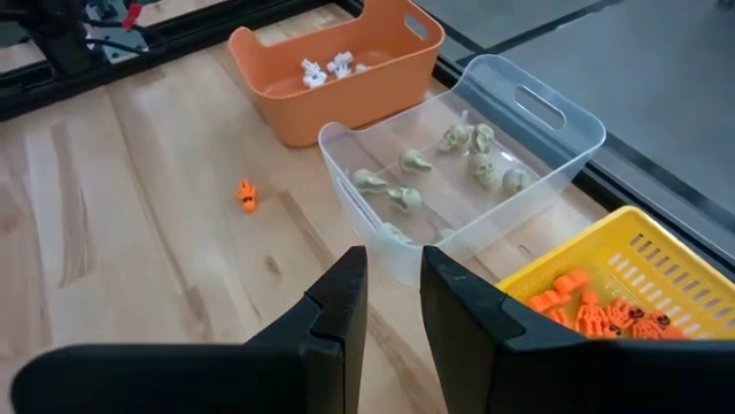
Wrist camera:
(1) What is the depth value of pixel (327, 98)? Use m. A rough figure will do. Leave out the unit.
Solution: 0.35
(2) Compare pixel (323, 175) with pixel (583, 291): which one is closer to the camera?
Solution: pixel (583, 291)
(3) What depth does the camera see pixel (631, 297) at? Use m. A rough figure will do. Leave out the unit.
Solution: 0.28
